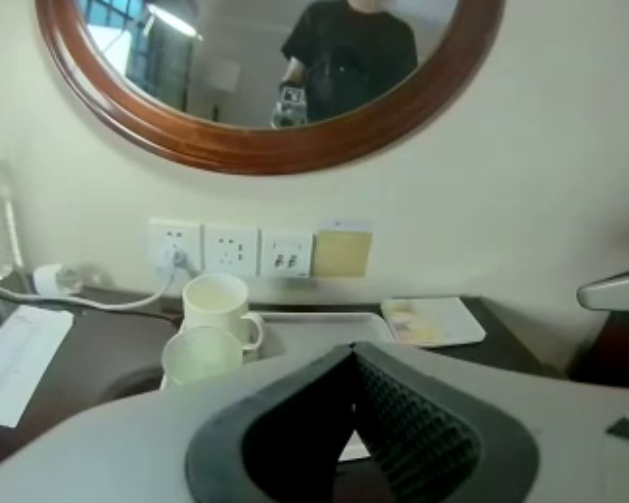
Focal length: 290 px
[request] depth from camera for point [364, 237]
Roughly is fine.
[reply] 53 centimetres
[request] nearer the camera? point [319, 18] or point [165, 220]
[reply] point [319, 18]
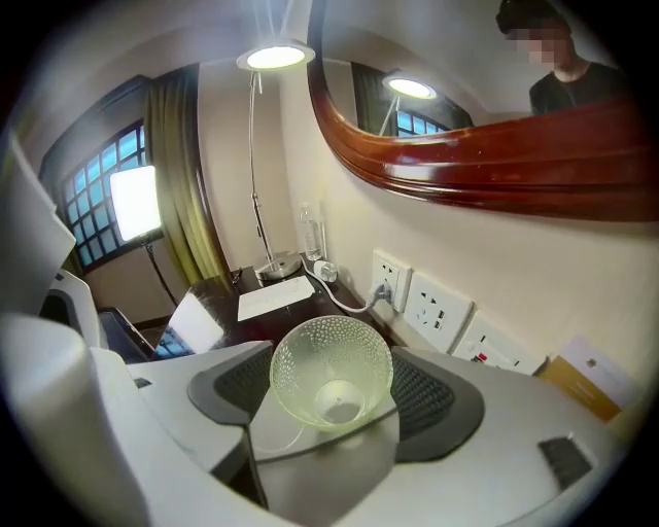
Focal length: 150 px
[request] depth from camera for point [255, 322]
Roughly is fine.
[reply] 33 centimetres
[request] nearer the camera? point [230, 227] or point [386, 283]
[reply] point [386, 283]
